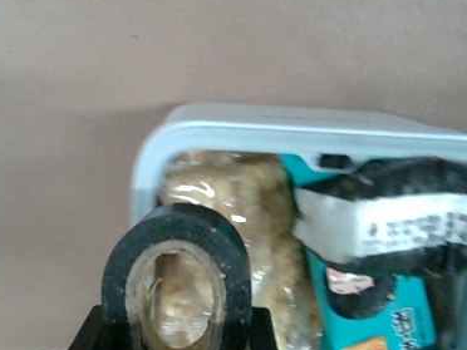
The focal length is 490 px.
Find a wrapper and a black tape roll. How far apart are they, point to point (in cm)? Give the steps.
Wrapper: pixel (432, 193), depth ≈ 17.5 cm
Black tape roll: pixel (177, 306), depth ≈ 17.8 cm
Difference across the image ≈ 10.1 cm
Depth difference = 17.8 - 17.5 = 0.3 cm
Straight-line distance = √(difference across the image² + depth difference²) = √(10.1² + 0.3²) = 10.1 cm
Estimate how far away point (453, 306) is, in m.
0.218
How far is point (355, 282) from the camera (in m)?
0.215
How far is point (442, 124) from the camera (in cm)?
29.8
